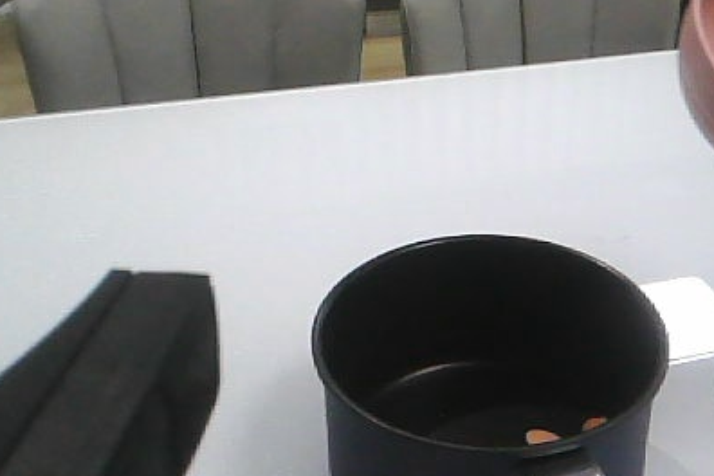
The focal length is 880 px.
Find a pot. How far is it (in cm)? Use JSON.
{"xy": [462, 347], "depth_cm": 52.3}
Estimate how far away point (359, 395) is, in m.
0.487
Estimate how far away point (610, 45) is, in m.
1.480
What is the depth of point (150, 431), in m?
0.091
